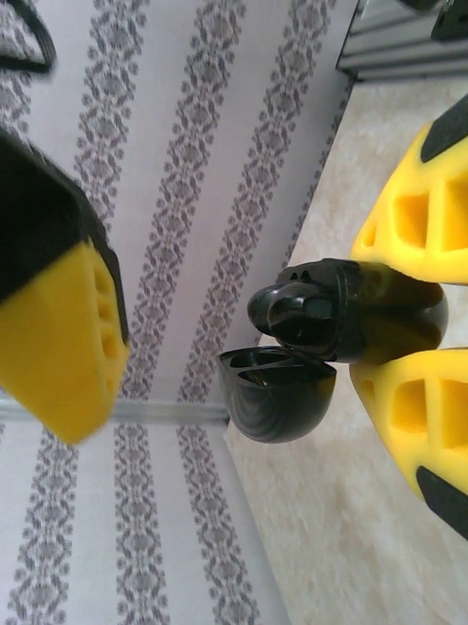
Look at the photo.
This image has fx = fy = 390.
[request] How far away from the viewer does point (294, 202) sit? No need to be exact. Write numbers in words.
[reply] seventy-two centimetres
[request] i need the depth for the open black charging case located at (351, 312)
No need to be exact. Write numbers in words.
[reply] seven centimetres
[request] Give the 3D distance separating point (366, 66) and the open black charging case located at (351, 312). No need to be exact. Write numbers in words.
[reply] sixty-four centimetres
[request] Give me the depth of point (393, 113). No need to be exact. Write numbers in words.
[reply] forty-nine centimetres
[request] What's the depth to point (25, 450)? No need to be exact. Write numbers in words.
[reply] sixty-nine centimetres
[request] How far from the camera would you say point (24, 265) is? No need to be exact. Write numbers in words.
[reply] thirteen centimetres
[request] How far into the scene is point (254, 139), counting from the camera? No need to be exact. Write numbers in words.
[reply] sixty-four centimetres
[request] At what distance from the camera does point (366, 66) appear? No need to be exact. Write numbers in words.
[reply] fifty-six centimetres
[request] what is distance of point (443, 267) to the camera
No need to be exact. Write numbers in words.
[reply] six centimetres
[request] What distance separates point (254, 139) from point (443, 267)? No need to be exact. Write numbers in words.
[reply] sixty-six centimetres
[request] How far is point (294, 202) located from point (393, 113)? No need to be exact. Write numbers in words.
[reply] twenty-five centimetres
